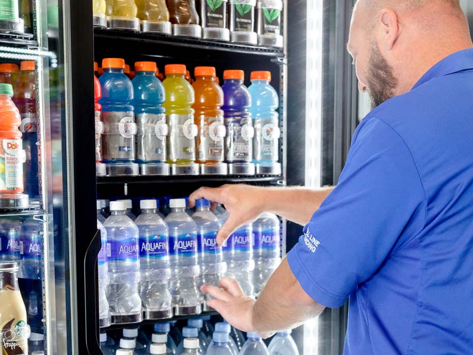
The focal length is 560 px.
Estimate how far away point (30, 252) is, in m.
1.959
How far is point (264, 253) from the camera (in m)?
2.518
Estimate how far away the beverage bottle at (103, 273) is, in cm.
202.1
